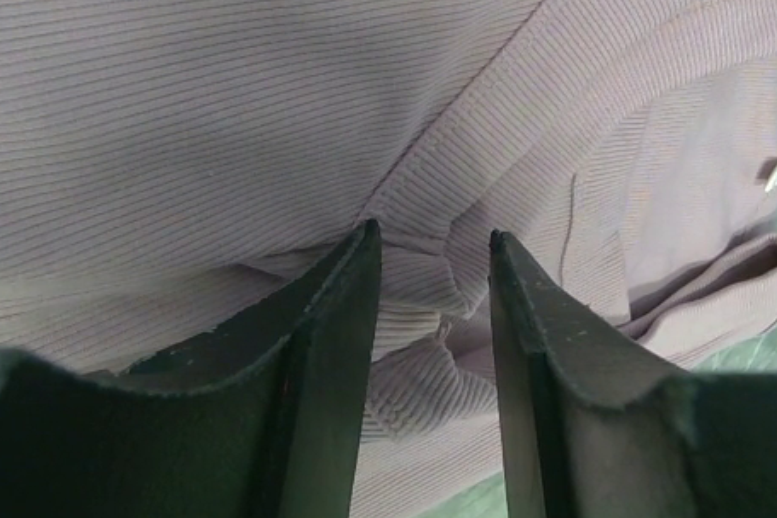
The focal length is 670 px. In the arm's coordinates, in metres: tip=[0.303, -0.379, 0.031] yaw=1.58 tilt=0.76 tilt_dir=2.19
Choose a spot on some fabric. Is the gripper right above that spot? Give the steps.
Fabric: at (220, 38)
Going straight down, the gripper lands at: (408, 223)
Error right in the picture ≈ -0.036 m
Error up in the picture ≈ 0.050 m
Picture right, in the arm's axes = (cos(yaw), sin(yaw)) = (cos(1.58), sin(1.58)) = (-0.009, 1.000)
Picture up, in the arm's axes = (-sin(yaw), cos(yaw)) = (-1.000, -0.009)
Move = error right * picture right + error up * picture up = -0.036 * (-0.009, 1.000) + 0.050 * (-1.000, -0.009) = (-0.050, -0.036) m
Target = tip + move = (0.303, -0.379) + (-0.050, -0.036) = (0.253, -0.415) m
Length of the move = sqrt((-0.050)^2 + (-0.036)^2) = 0.062 m
Lined up (within 0.02 m)? 0.062 >= 0.02, so no
